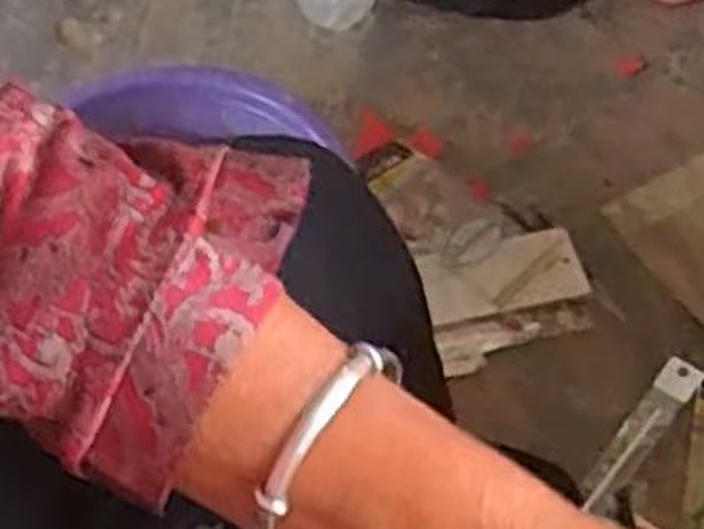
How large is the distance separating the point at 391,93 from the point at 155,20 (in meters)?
0.256

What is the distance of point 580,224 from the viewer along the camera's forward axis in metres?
0.868

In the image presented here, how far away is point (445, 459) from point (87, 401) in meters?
0.094

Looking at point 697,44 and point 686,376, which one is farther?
point 697,44

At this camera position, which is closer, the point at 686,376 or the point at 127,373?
the point at 127,373

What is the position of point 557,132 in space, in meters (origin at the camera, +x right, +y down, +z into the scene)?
(0.175, -0.113, 0.927)

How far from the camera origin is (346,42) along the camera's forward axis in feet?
3.149

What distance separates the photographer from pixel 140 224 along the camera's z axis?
0.942 feet

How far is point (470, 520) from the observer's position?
25.3cm

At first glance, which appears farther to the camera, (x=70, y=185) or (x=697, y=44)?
(x=697, y=44)

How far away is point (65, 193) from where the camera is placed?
288 mm

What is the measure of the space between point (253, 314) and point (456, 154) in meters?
0.657

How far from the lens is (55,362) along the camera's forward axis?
0.932 ft

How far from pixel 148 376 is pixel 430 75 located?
0.713 meters

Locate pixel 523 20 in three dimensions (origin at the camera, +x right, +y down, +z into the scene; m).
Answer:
(0.154, -0.219, 0.971)

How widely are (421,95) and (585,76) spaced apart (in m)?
0.145

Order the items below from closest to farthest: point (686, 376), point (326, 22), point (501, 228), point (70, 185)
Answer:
1. point (70, 185)
2. point (686, 376)
3. point (501, 228)
4. point (326, 22)

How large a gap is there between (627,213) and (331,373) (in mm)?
640

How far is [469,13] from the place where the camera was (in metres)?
0.982

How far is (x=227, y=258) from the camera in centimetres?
28.4

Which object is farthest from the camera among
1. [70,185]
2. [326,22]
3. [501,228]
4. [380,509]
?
[326,22]

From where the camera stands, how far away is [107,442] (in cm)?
28.9

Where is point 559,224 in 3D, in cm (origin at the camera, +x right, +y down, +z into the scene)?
(16.4, -3.3, 86.8)
